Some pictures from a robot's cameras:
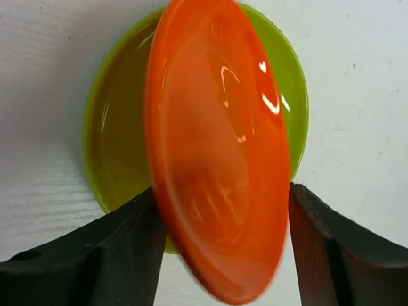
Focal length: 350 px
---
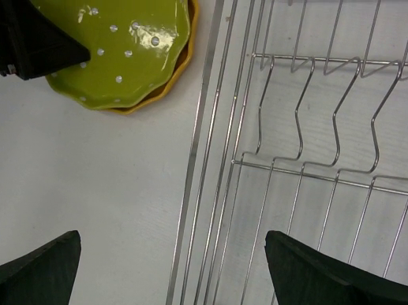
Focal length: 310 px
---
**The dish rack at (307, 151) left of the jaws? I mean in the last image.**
Nope

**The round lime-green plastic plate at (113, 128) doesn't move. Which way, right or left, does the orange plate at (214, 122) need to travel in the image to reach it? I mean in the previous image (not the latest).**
Left

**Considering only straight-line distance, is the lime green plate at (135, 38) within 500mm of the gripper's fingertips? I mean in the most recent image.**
Yep

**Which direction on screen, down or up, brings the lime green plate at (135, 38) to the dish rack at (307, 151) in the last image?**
Down

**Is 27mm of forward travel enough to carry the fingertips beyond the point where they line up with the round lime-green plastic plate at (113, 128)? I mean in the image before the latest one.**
Nope

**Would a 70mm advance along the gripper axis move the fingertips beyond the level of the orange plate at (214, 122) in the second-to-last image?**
Yep

